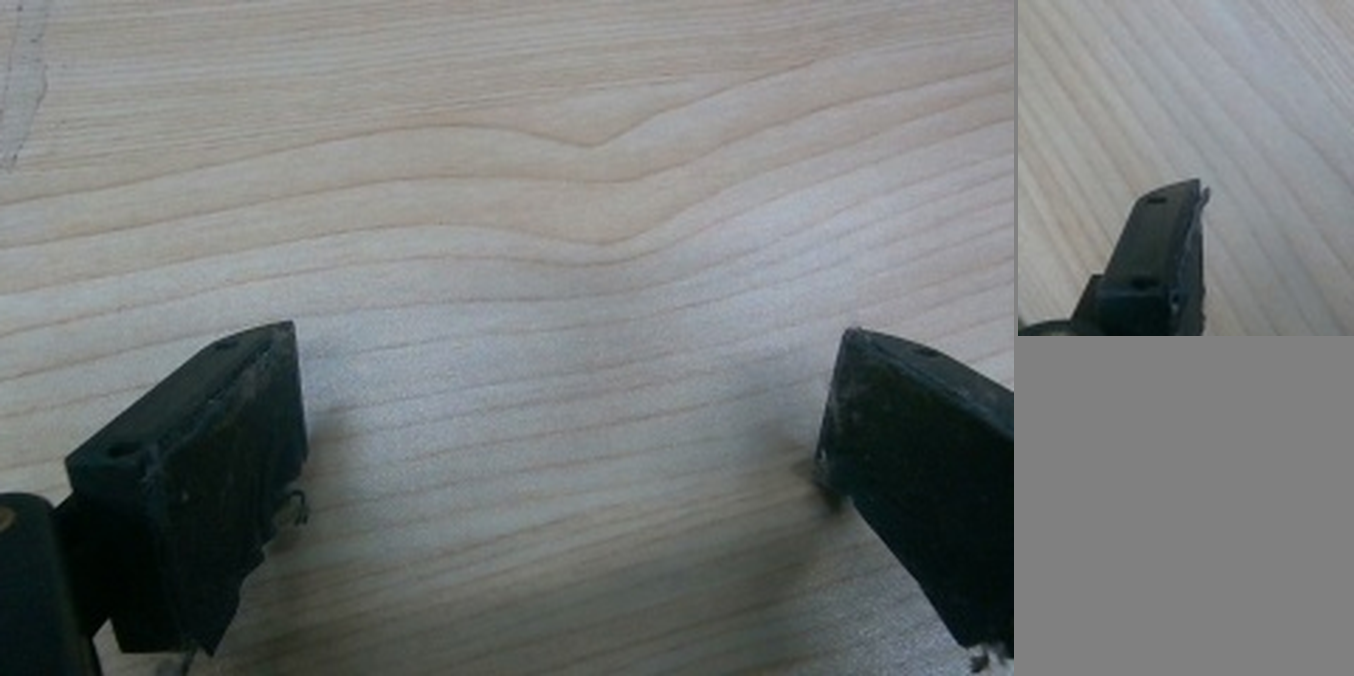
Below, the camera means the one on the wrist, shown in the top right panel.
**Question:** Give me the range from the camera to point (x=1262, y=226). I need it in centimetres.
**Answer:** It's about 18.3cm away.

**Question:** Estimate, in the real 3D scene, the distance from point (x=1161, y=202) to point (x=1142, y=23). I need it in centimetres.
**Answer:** approx 11.8cm

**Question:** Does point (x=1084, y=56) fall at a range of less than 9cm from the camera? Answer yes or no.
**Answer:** no

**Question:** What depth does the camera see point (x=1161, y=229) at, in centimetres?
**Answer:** 9.0cm or so.

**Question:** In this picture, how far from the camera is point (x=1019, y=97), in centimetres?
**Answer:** The camera is 19.8cm from point (x=1019, y=97).

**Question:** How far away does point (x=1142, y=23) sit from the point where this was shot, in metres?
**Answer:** That's 0.207m.

